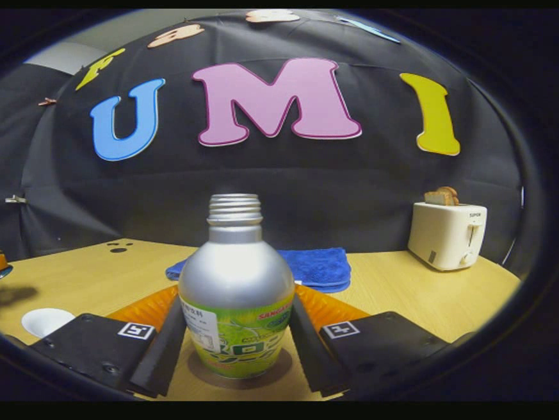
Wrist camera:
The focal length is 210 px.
dist the spot at pixel (173, 261) to the spot at pixel (228, 270) (centimeters) = 43.1
the spot at pixel (317, 177)–the spot at pixel (120, 320) distance (centimeters) = 43.5
closer to camera (the spot at pixel (173, 261) vs the spot at pixel (120, 320)) = spot at pixel (120, 320)
3D distance between the spot at pixel (90, 235) and the spot at pixel (321, 67) (centimeters) = 88.8
camera range to the spot at pixel (91, 253) (centimeters) = 41.3
closest to lens, the spot at pixel (321, 67) or the spot at pixel (228, 270) = spot at pixel (228, 270)
viewer distance to the spot at pixel (90, 235) (centimeters) = 45.7
viewer distance to the spot at pixel (317, 177) (centimeters) = 43.8
